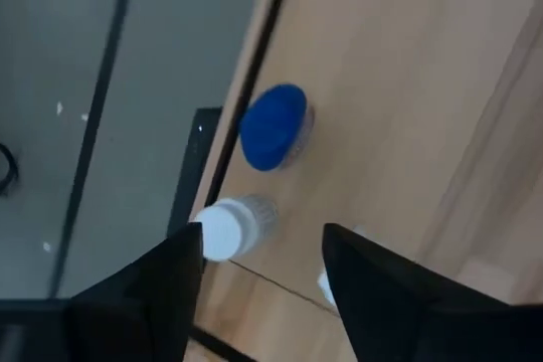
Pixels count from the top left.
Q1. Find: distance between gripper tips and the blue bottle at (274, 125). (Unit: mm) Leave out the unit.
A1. 139

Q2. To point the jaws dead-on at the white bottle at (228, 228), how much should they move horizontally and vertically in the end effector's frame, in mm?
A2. 18 left, 61 down

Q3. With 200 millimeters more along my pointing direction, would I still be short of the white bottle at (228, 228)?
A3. no

